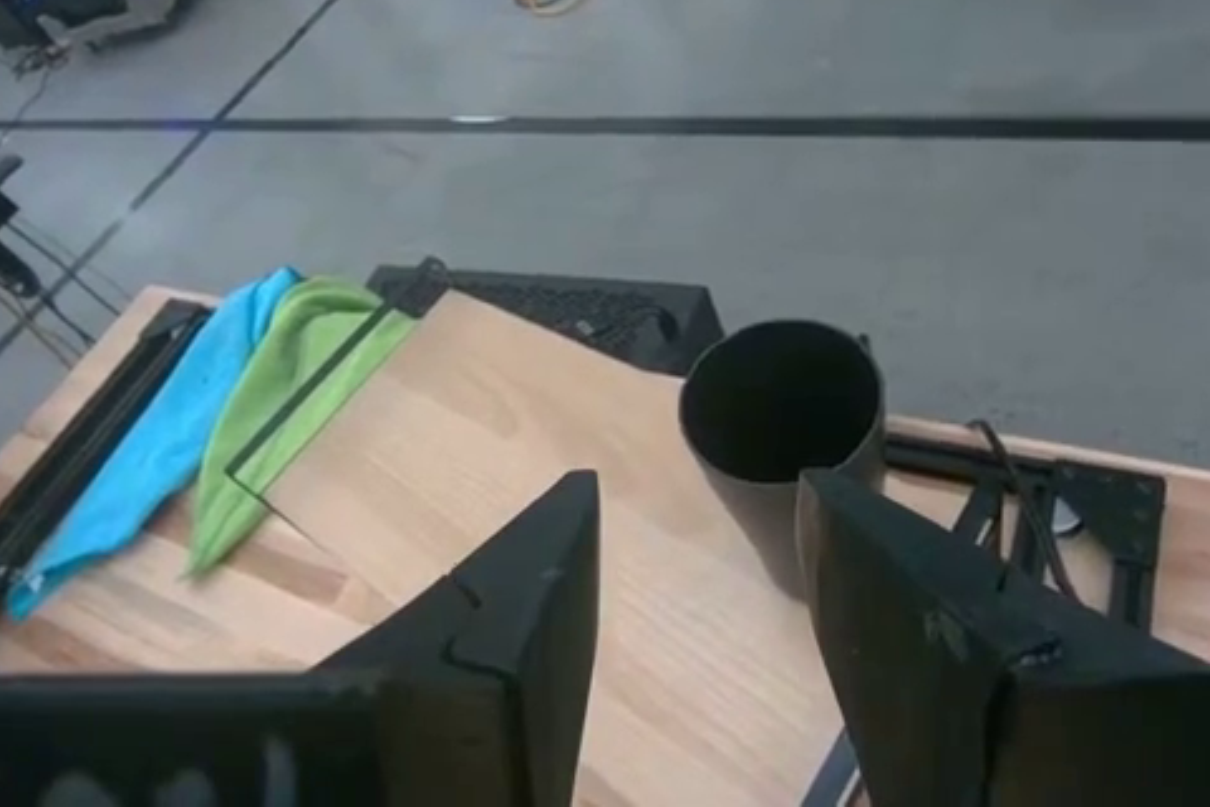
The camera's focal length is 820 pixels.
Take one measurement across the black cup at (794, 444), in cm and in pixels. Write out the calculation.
Physical size ≈ 7.5 cm
Edge pixels: (718, 494), (883, 387)
Size in the image = sqrt((883 - 718)^2 + (494 - 387)^2) = 197 px
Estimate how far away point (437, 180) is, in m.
2.619
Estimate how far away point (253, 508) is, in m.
0.736
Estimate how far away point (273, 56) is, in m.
3.688
